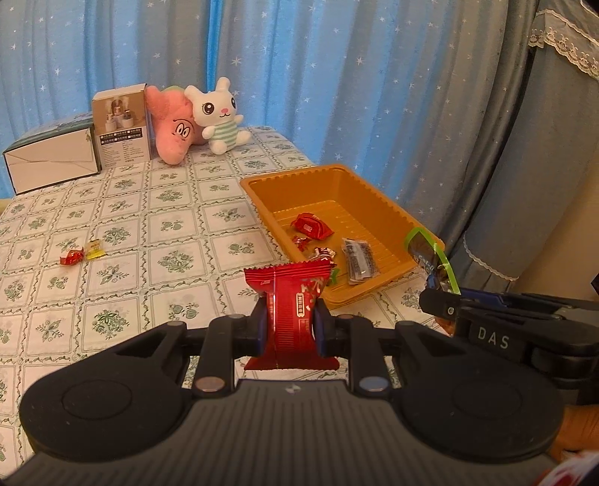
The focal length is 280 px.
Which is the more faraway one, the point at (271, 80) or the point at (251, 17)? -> point at (271, 80)
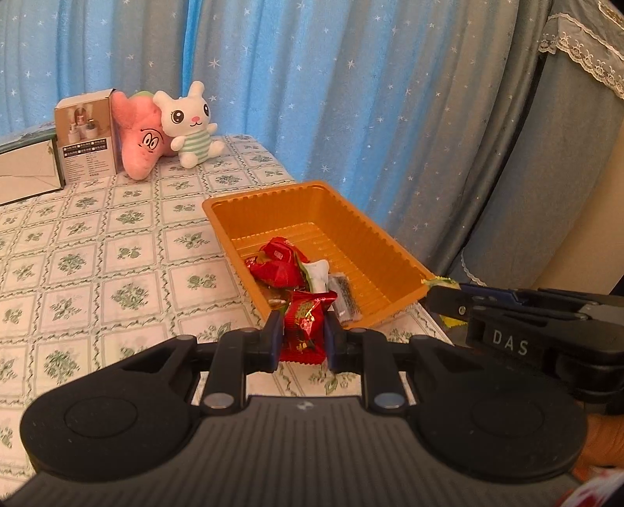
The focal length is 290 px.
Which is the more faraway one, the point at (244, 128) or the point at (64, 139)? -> point at (244, 128)
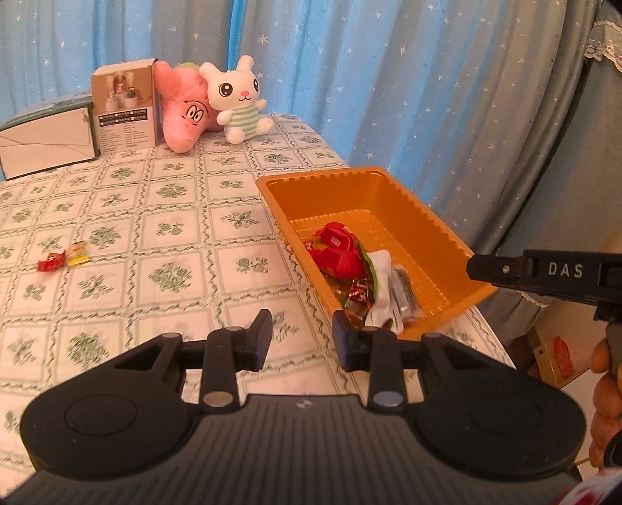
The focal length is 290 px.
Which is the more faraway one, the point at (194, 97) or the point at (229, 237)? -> point at (194, 97)
